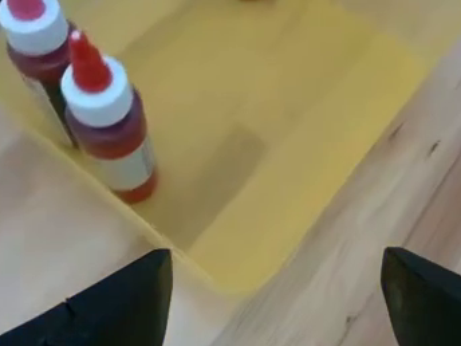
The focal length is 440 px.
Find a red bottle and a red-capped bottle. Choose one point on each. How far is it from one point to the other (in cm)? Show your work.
Red bottle: at (32, 22), depth ≈ 18.6 cm
Red-capped bottle: at (107, 124), depth ≈ 18.3 cm
Difference in the image plane ≈ 5.6 cm
Depth difference = 18.6 − 18.3 = 0.3 cm
Distance = √(difference in the image plane² + depth difference²) = √(5.6² + 0.3²) = 5.6 cm
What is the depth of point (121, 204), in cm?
24.2
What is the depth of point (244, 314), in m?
0.240
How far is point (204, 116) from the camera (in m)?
0.288
